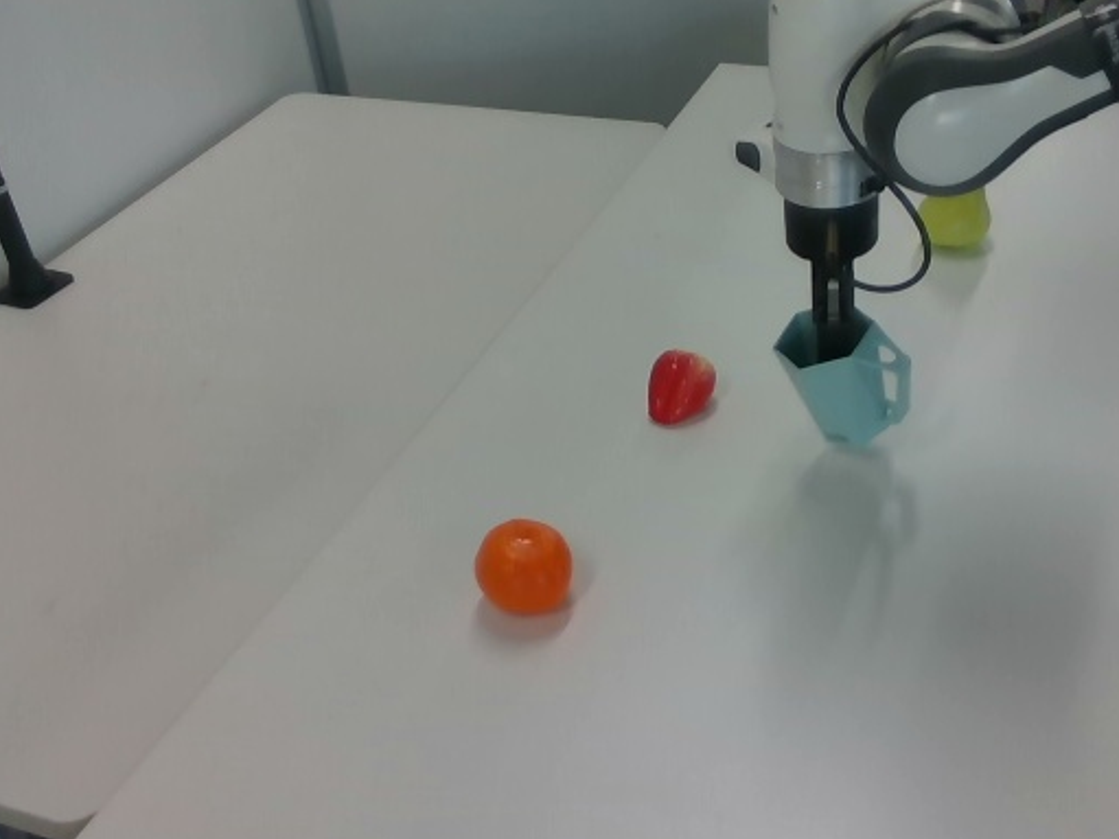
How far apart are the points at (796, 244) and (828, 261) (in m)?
0.030
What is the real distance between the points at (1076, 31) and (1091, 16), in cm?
1.4
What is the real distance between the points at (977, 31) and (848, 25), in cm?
8.8
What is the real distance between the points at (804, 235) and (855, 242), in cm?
3.9
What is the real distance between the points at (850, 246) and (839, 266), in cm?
1.9
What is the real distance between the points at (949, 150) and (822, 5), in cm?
14.0
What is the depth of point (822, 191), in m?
0.995
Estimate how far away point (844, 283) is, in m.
1.052
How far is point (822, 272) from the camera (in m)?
1.053
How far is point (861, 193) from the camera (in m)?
1.000
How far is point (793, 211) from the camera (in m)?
1.032
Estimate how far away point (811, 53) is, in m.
0.926
